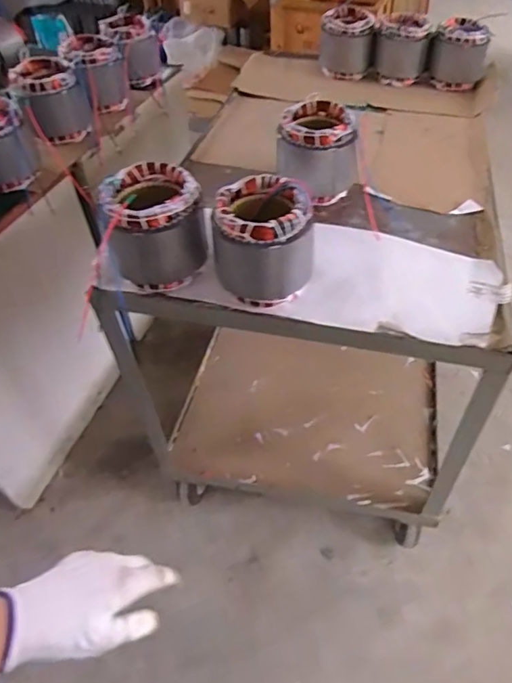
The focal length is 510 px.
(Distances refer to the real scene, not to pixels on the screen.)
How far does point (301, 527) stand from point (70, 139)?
118.0cm

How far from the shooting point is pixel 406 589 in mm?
1348

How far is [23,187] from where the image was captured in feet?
3.874

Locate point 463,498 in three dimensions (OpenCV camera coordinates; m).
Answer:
(0.602, 0.445, 1.485)

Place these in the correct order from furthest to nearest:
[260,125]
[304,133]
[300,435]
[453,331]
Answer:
[300,435]
[260,125]
[304,133]
[453,331]

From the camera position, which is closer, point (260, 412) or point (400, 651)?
point (400, 651)

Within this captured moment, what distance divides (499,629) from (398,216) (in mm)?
1041

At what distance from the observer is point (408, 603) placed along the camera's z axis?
1.331m

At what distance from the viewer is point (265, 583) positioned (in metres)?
1.412

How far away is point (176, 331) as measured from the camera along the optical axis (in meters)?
1.891

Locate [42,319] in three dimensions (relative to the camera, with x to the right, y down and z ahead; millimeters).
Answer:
(-535, -65, 1356)

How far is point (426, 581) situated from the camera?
1361 mm

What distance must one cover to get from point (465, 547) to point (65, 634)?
4.044ft

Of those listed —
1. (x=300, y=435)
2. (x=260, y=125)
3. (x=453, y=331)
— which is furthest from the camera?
(x=300, y=435)

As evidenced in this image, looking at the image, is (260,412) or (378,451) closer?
(378,451)

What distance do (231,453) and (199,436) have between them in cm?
11.6

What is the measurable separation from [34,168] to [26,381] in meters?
0.542

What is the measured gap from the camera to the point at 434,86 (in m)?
1.404

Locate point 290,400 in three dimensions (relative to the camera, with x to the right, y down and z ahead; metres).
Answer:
(0.106, 0.164, 1.518)

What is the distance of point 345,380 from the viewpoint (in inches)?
60.37

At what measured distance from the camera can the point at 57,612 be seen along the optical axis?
0.449 m

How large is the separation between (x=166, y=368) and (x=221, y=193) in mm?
1223

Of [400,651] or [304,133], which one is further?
[400,651]
